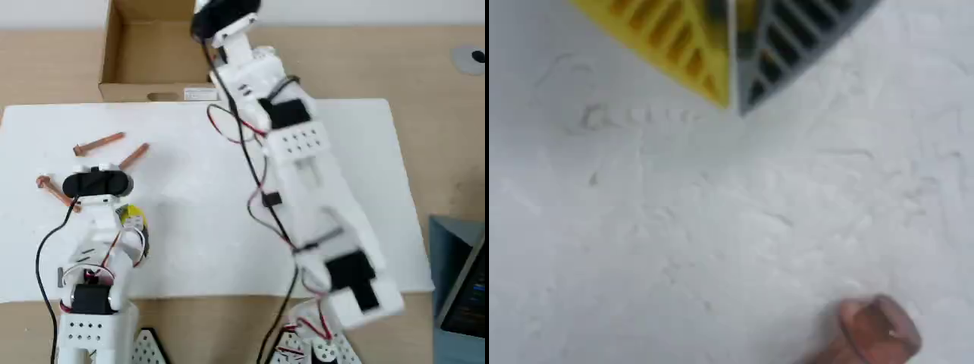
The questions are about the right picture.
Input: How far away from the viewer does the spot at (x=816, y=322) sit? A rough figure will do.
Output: ~147 mm
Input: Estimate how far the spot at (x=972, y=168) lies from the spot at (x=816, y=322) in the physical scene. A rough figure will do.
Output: ~98 mm
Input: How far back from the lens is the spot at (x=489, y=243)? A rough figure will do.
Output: ~148 mm
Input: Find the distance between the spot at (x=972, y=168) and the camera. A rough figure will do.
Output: ~154 mm
